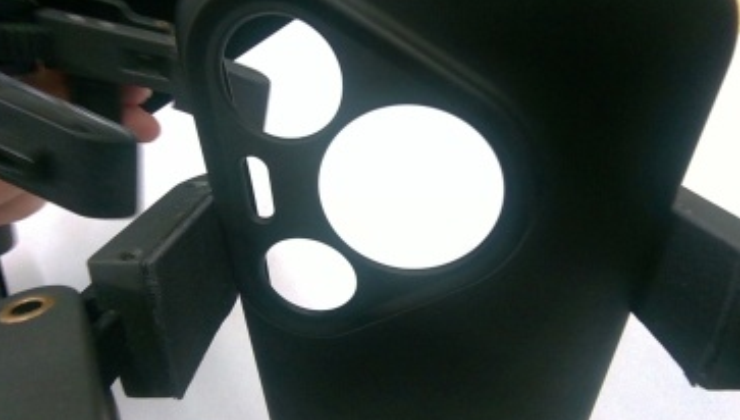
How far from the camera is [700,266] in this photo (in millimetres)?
66

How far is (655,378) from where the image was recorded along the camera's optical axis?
0.185 metres

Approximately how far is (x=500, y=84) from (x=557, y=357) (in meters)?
0.051

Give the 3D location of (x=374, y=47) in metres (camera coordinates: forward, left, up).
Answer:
(0.064, -0.001, 0.024)

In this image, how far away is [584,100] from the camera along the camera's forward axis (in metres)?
0.064

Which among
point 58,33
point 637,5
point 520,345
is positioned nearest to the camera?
point 637,5

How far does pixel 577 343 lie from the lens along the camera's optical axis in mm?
80

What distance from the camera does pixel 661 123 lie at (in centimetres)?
6.4

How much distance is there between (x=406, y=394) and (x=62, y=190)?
0.298 feet

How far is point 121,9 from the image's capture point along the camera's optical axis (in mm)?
176

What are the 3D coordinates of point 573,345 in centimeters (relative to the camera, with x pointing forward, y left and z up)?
(8.0, -3.8, -2.5)

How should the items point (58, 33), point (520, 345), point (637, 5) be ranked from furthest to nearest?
1. point (58, 33)
2. point (520, 345)
3. point (637, 5)

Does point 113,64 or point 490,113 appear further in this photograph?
point 113,64

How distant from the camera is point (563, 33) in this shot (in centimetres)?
6.0

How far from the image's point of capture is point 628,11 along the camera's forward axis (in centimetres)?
5.8

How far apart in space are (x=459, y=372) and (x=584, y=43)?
0.197ft

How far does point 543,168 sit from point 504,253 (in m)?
0.016

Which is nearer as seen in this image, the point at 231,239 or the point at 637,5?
the point at 637,5

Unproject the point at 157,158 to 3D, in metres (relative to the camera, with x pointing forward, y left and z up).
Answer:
(0.412, 0.194, 0.048)

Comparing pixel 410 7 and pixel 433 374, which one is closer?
pixel 410 7

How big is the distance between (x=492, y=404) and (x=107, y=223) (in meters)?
0.371

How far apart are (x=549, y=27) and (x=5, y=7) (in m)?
0.176

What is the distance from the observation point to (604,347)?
8.3 centimetres
